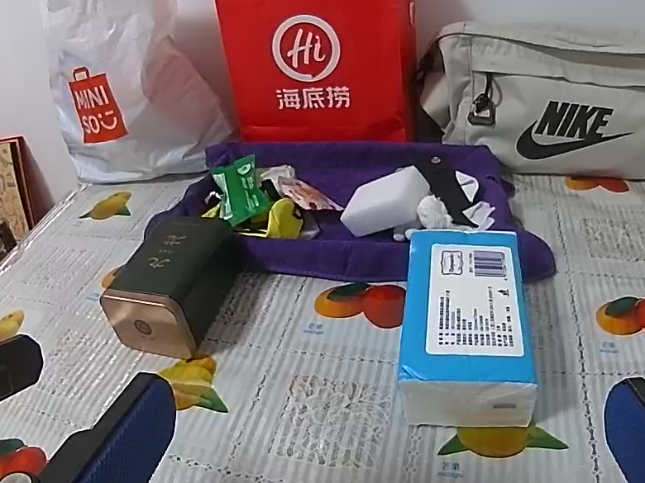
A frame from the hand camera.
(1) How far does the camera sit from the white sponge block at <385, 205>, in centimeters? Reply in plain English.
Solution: The white sponge block at <385, 205> appears at a camera distance of 48.2 cm.
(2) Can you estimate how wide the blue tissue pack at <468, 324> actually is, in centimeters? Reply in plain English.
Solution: To grasp the blue tissue pack at <468, 324>, the gripper must open about 8.9 cm.
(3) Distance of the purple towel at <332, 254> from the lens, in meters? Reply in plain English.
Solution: The camera sees the purple towel at <332, 254> at a depth of 0.461 m.
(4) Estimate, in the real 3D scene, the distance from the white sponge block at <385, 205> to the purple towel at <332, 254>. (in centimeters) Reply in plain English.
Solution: Going straight from the white sponge block at <385, 205> to the purple towel at <332, 254> covers 7.0 cm.
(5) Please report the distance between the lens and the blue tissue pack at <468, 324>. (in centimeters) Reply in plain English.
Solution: The distance from the camera to the blue tissue pack at <468, 324> is 33.9 cm.
